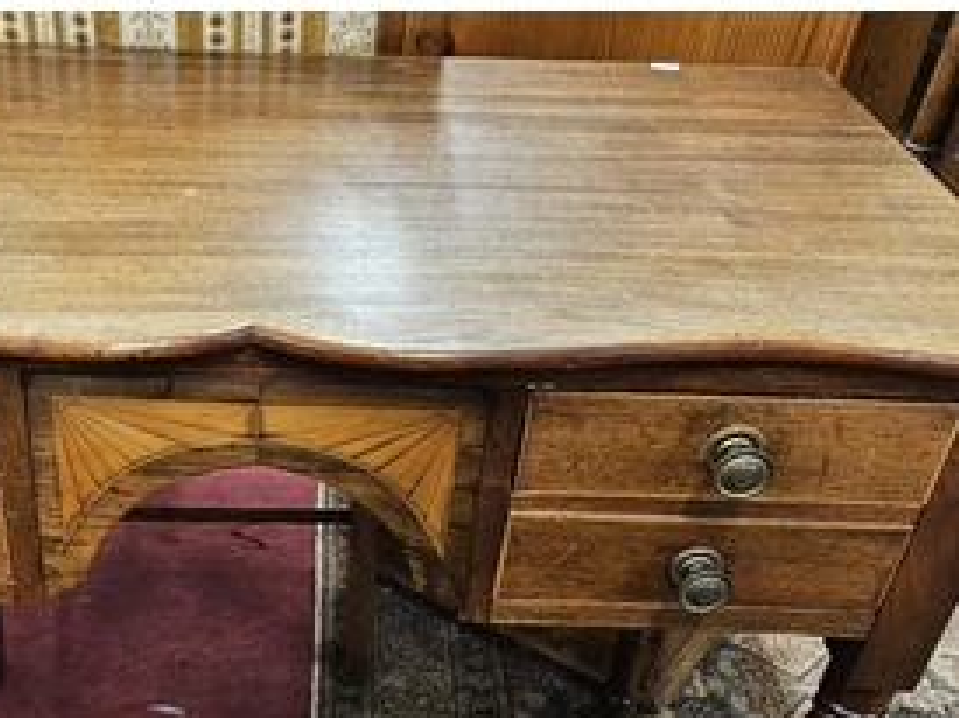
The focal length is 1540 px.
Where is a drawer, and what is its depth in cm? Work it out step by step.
Pixel: (691, 422)
Endpoints: (523, 443), (946, 450)
Size in the image = √((946 − 523)² + (450 − 443)²) = 423 px
Physical size ≈ 26.4 cm
Distance = focal length × physical size / size in the image = 1540 × 26.4 / 423 = 96.1 cm
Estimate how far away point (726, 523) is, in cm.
99.1
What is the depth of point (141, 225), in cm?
102.3
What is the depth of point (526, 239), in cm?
101.4
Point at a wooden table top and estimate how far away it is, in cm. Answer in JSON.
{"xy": [267, 218], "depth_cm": 103.1}
